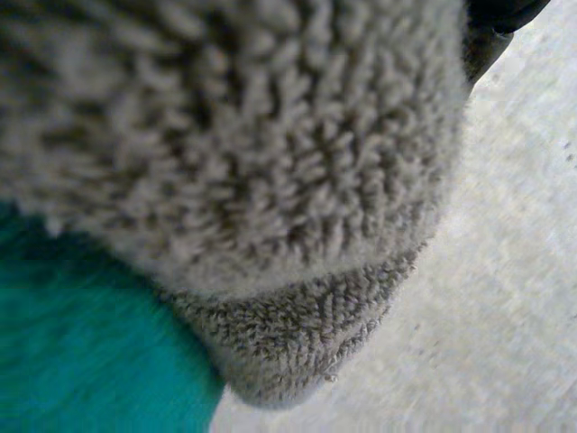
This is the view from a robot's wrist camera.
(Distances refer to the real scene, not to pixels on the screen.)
| pixel (x=505, y=234) ↔ pixel (x=378, y=377) distance | 29.1 cm |
| lens-to-pixel (x=544, y=303) distance | 55.1 cm |
| lens-to-pixel (x=572, y=249) distance | 55.2 cm |
| pixel (x=435, y=309) depth (from camera) | 53.3 cm |
| dist pixel (x=435, y=309) to pixel (x=544, y=303) | 18.2 cm |
| pixel (x=557, y=319) z distance from camera | 55.4 cm |
| distance camera to pixel (x=554, y=371) | 55.7 cm |
| pixel (x=378, y=377) camera depth | 52.8 cm |
